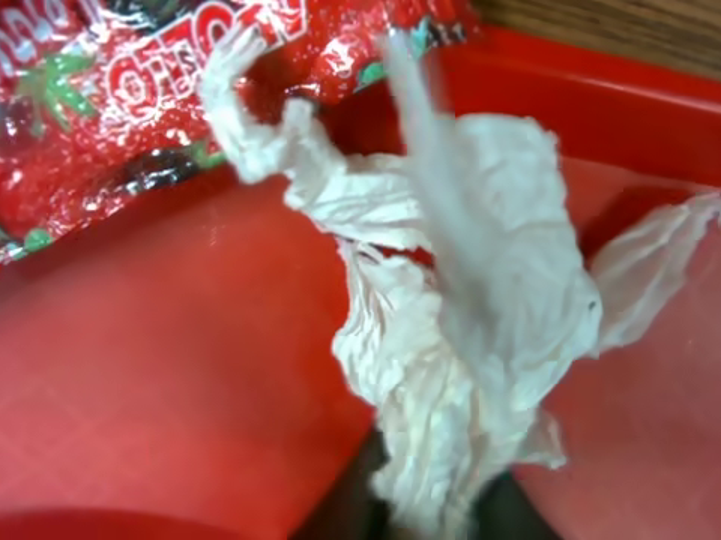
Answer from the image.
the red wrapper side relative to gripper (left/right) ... left
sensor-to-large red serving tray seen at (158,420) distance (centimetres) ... 9.4
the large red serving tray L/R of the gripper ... left
